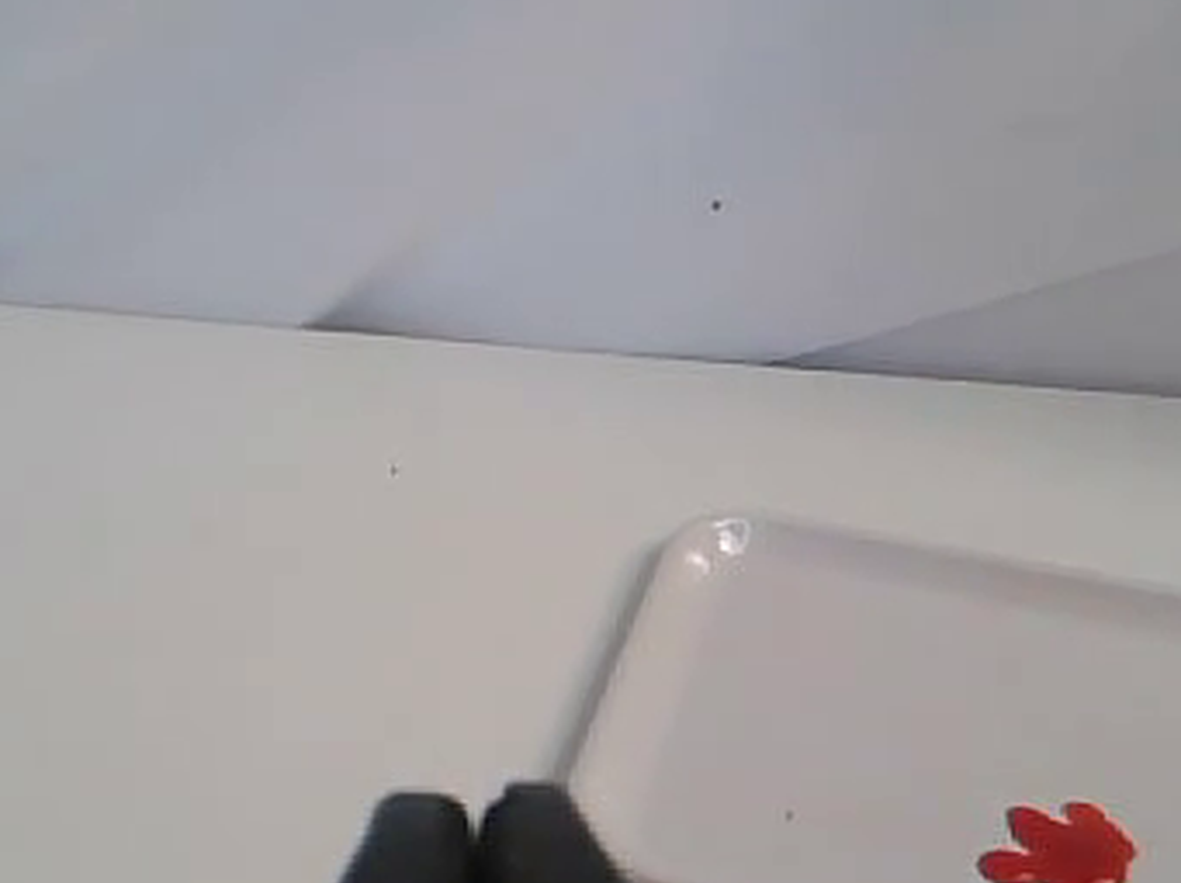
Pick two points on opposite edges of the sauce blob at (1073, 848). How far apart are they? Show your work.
Real size ≈ 3.2 cm
Opposite edges: (1006, 848), (1134, 848)
Size in pixels = 1134 − 1006 = 128 px
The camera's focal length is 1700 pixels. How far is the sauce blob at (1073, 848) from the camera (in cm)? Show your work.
Distance = focal length × real size / size in pixels = 1700 × 3.2 / 128 = 42.5 cm
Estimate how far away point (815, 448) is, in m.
0.606
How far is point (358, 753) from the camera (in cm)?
44.8
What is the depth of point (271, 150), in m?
0.623
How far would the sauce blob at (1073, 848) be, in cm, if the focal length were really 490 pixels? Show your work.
Distance = focal length × real size / size in pixels = 490 × 3.2 / 128 = 12.2 cm
